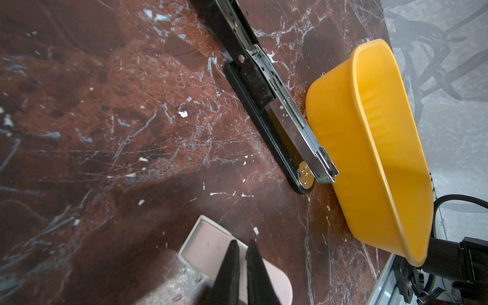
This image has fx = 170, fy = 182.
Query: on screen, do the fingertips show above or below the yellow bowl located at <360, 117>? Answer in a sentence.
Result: The fingertips appear below the yellow bowl located at <360, 117> in the photo.
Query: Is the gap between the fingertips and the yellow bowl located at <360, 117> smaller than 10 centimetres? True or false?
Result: false
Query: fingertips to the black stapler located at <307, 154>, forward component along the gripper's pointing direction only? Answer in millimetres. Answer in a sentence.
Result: In the pointing direction, the distance still to close between the jaws and the black stapler located at <307, 154> is 83 millimetres.
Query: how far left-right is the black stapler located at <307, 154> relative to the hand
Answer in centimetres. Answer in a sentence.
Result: To line the gripper up with the black stapler located at <307, 154>, it needs to move 6.3 centimetres to the right.
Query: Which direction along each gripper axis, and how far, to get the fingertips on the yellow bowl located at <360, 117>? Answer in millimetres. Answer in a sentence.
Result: Using the gripper's own axes, the move from the fingertips to the yellow bowl located at <360, 117> is 109 millimetres to the right, 44 millimetres up and 91 millimetres forward.
